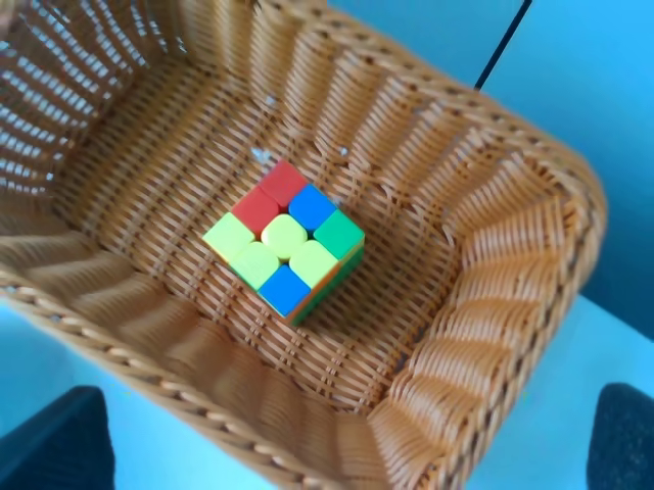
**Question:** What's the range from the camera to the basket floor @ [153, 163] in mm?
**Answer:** 369 mm

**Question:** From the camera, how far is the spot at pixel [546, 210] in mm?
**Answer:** 300 mm

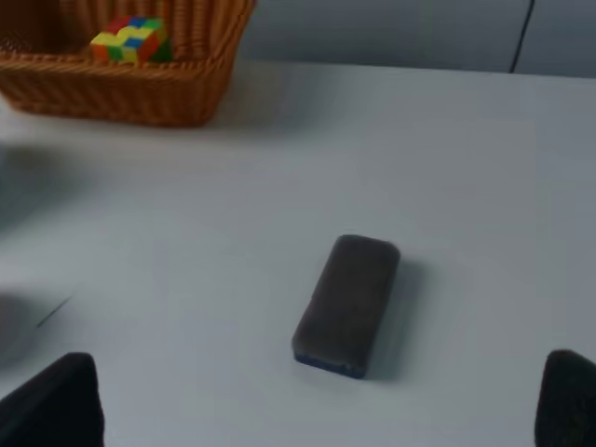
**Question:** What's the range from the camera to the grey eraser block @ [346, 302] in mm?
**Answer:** 403 mm

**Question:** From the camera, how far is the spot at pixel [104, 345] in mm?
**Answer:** 422 mm

